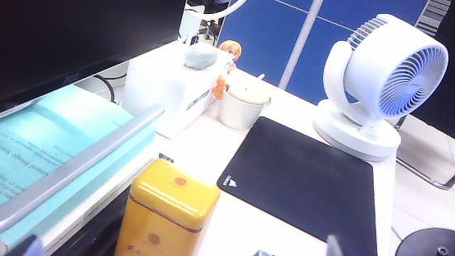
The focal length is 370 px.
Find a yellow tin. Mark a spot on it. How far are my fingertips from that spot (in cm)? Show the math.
Where the fingertips would meet: at (182, 241), depth ≈ 9.5 cm
Yellow tin: at (165, 226), depth ≈ 37.4 cm
Ahead = object depth - fingertip depth = 37.4 - 9.5 = 27.9 cm
Right of the fingertips ≈ -4.5 cm
Down from the fingertips ≈ 9.7 cm
Distance = √(ahead² + right² + down²) = √(27.9² + (-4.5)² + 9.7²) = 29.9 cm
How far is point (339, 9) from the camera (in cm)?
247.4
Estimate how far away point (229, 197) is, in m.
0.60
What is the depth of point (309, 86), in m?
2.70
